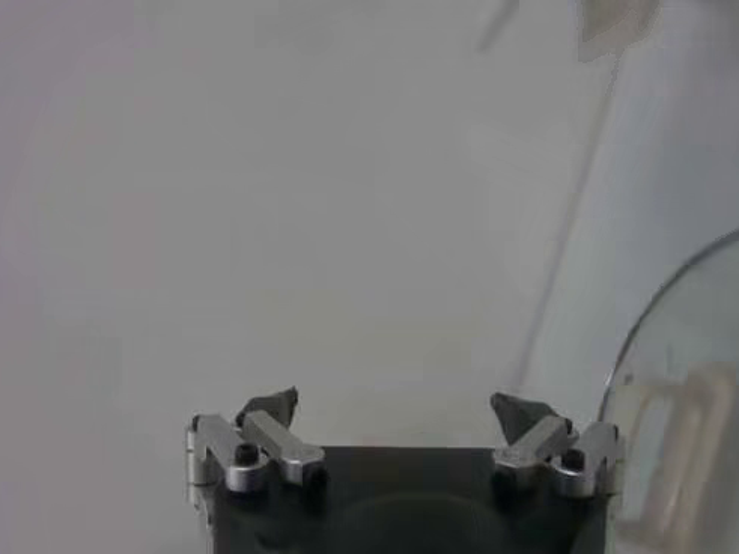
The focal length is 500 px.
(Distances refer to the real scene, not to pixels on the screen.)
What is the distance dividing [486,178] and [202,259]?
36.0cm

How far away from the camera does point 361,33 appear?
0.546 meters

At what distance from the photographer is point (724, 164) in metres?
0.328

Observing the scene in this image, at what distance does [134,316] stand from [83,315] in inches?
2.58

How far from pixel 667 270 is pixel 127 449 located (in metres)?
0.696

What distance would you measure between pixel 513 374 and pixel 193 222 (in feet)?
1.451

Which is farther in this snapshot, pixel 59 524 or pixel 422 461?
pixel 59 524

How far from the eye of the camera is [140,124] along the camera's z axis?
22.58 inches

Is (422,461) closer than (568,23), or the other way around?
(422,461)

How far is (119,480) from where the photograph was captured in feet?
2.308

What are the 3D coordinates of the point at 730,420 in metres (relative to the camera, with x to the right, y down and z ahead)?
(0.201, 0.080, 0.269)

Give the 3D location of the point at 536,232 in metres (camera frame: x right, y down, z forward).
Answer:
(0.198, -0.052, 0.582)

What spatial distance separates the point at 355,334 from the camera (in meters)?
0.634

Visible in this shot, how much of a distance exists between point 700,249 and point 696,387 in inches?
3.88

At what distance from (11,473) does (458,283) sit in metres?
0.660

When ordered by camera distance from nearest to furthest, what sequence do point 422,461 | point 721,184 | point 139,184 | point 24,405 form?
point 422,461
point 721,184
point 139,184
point 24,405

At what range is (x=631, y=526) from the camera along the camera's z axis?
0.320 metres

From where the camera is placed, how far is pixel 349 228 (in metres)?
0.602

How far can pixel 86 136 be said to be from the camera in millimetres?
572

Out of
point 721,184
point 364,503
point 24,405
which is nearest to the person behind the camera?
point 364,503

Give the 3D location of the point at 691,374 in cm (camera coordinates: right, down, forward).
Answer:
(20.1, 6.0, 30.3)

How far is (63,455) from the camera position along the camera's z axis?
0.687 meters

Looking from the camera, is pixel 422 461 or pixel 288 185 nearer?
pixel 422 461
